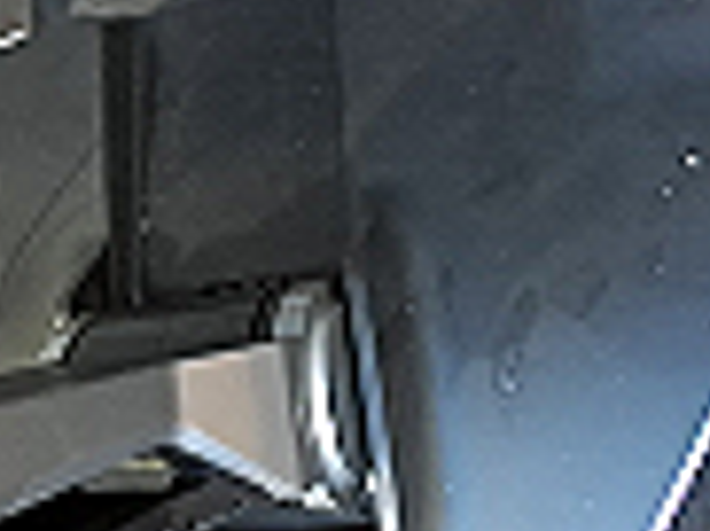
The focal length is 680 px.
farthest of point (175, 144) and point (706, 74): point (175, 144)
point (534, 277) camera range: 39.3 centimeters
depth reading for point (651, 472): 36.7 centimeters
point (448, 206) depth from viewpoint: 41.2 centimeters
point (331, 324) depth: 35.7 centimeters
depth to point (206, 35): 52.7 centimeters
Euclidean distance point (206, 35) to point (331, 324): 29.1 centimeters
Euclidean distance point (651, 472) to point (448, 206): 17.9 centimeters
